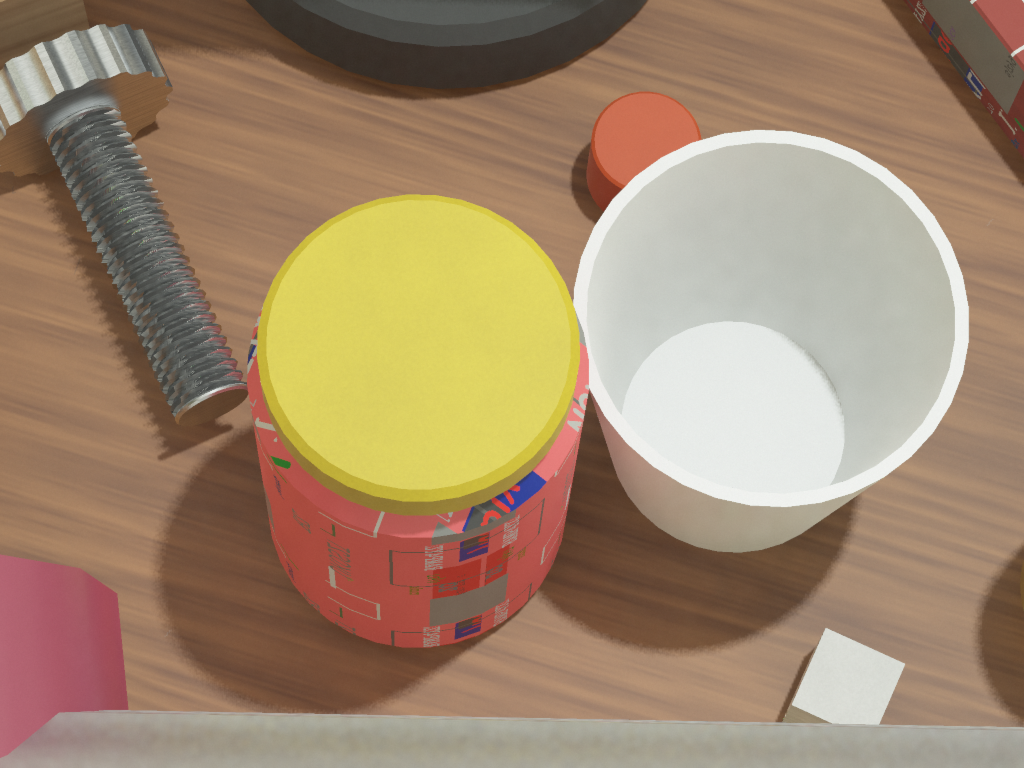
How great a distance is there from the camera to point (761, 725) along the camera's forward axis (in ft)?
1.80

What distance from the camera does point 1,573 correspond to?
580mm

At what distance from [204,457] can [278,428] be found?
0.13 metres

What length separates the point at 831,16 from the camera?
2.713 feet

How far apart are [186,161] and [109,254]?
0.155ft

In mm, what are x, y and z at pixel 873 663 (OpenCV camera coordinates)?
(85, 66, 756)

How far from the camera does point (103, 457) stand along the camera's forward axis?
0.79m

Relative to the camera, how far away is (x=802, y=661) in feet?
2.55

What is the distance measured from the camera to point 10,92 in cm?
76.9

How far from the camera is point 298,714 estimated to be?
0.58 metres

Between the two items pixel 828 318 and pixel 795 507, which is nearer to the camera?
pixel 795 507

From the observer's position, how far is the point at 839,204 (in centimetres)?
73.3

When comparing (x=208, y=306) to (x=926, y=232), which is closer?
(x=926, y=232)

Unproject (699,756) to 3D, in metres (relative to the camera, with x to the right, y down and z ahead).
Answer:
(0.032, 0.063, 0.539)

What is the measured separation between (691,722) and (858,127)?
0.955ft

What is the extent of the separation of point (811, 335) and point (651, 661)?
0.293 feet

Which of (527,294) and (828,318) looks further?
(828,318)

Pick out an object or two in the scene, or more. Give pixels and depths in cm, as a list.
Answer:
- jar [417, 417]: 65.5 cm
- cube [844, 683]: 75.4 cm
